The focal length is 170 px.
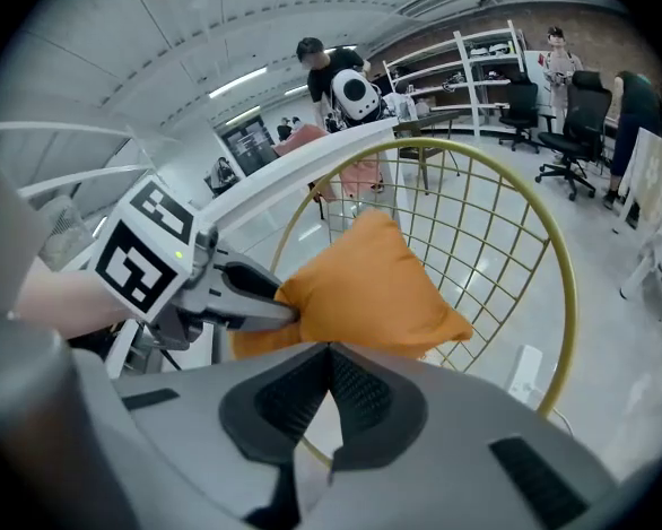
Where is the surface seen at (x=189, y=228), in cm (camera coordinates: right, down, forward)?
(-11.3, -2.8, 11.2)

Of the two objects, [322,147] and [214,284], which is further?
[322,147]

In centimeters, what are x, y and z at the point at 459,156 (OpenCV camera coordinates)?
(171.3, -144.3, 170.4)

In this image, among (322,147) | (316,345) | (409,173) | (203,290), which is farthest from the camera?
(409,173)

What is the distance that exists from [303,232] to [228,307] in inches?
66.10

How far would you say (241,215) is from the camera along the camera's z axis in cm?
36.9

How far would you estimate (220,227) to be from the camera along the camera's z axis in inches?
14.10

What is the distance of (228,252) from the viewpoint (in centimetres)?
18.4

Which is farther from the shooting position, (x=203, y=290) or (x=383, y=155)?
(x=383, y=155)

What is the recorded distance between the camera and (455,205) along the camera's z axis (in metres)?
1.171

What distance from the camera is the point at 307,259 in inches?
54.85

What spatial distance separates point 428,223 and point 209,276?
135.2 cm

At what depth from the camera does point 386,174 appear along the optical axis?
496 millimetres

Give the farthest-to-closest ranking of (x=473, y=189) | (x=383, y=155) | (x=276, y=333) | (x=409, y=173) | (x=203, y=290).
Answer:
(x=409, y=173) → (x=473, y=189) → (x=383, y=155) → (x=276, y=333) → (x=203, y=290)

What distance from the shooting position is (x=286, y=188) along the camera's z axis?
38.3 cm

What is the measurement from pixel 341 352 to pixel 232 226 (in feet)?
1.318

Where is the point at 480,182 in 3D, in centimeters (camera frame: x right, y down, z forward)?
(143.1, -78.2, 120.7)

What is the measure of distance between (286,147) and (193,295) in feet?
3.912

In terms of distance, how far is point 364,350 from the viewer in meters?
0.092

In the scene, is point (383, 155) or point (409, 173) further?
point (409, 173)

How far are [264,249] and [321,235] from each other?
0.707 metres

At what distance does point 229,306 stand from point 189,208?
99 millimetres

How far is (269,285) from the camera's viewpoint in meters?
0.210
